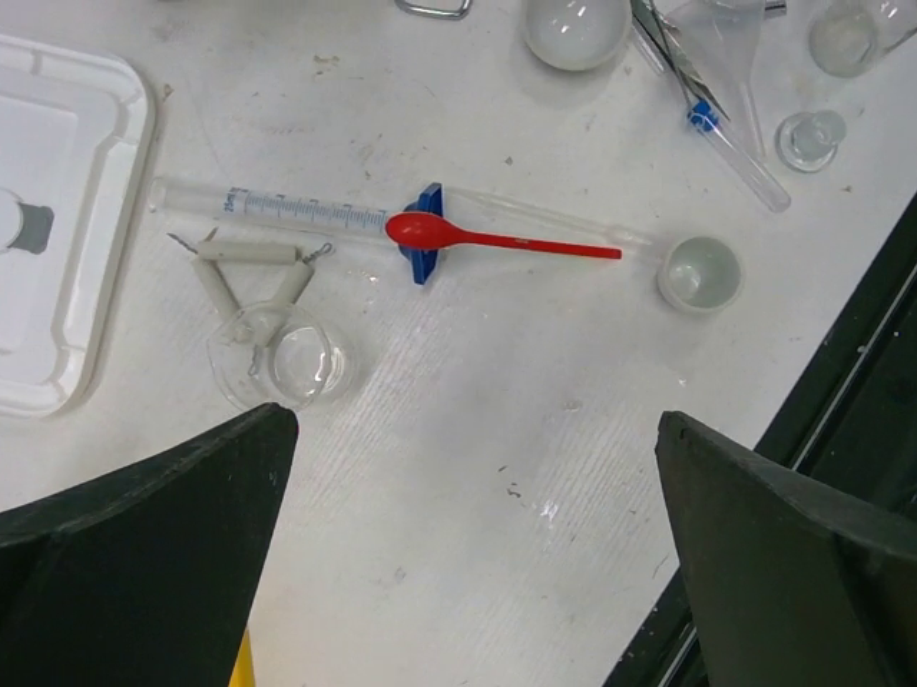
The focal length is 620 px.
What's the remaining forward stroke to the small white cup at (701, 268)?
19.7 centimetres
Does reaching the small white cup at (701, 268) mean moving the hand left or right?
right
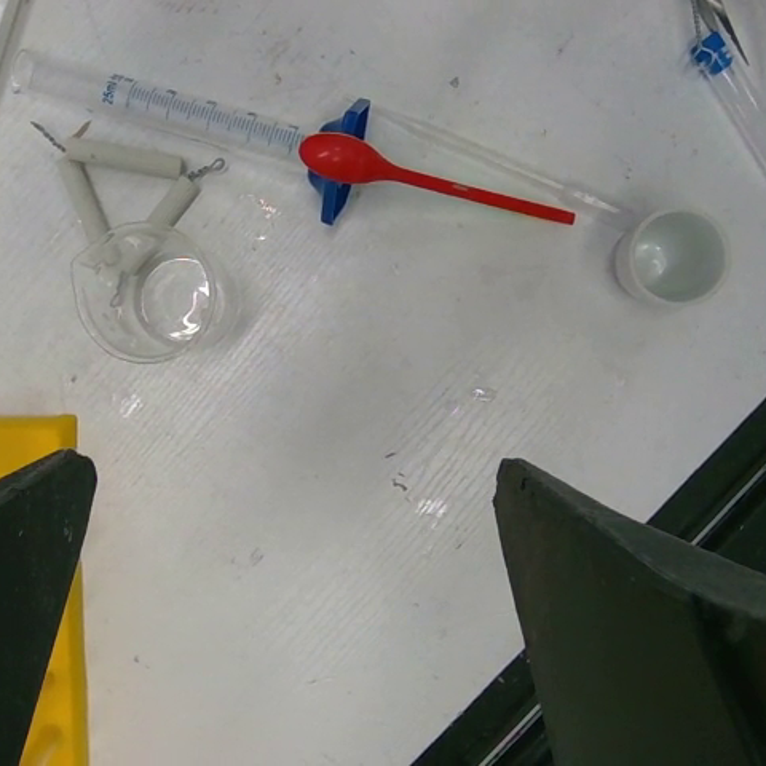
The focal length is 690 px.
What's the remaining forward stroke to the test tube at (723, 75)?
25.0 centimetres
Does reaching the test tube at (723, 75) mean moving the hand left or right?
right
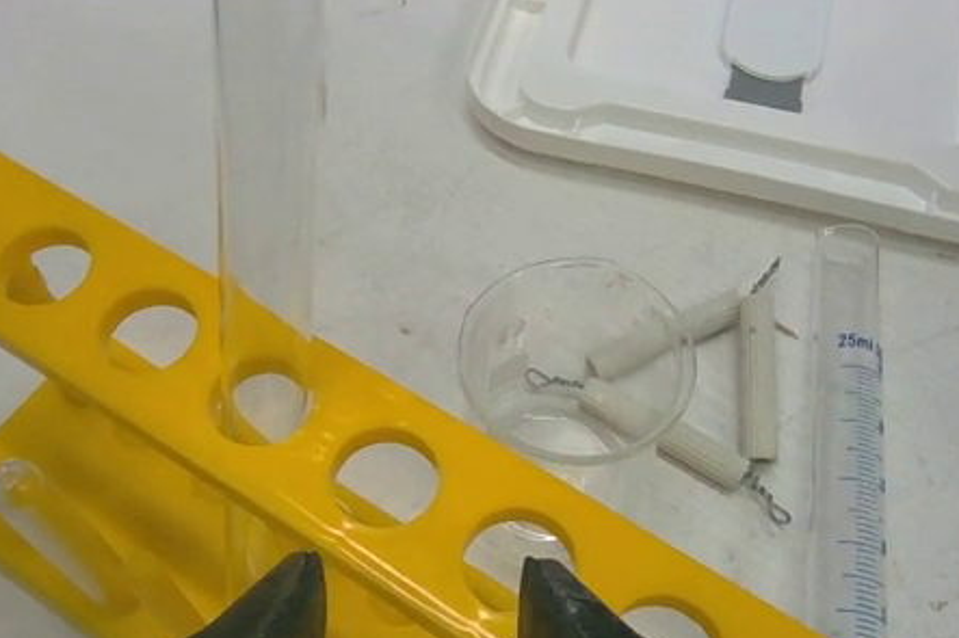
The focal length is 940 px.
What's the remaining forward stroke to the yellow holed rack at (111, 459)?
9.3 centimetres
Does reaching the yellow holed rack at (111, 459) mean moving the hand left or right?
left
